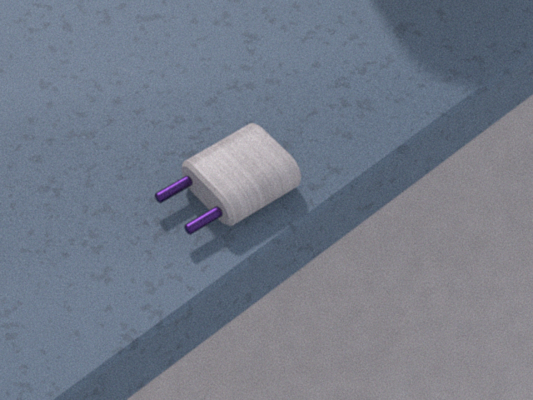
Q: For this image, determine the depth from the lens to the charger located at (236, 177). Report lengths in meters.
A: 0.601
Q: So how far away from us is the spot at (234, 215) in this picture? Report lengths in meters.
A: 0.597
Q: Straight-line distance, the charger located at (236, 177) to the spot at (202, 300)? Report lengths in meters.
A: 0.048
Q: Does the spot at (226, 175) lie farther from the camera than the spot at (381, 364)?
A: No
